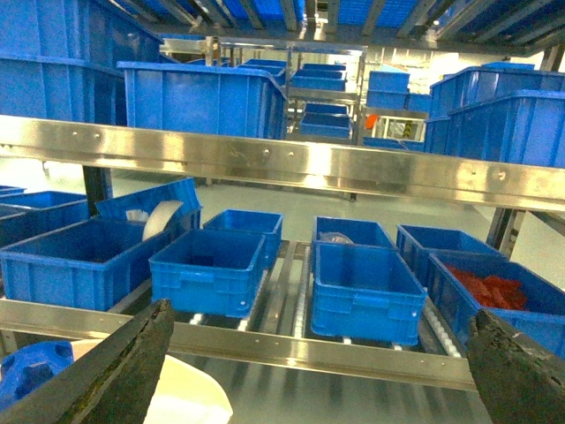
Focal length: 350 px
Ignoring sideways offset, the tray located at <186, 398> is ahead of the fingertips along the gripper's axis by 12 centimetres.
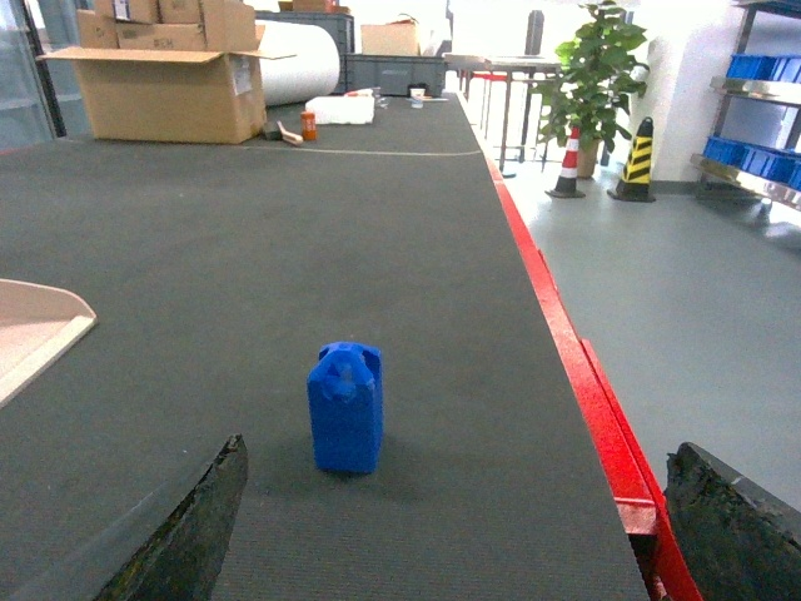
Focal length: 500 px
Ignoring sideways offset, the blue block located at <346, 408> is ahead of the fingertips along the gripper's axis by 18 centimetres.
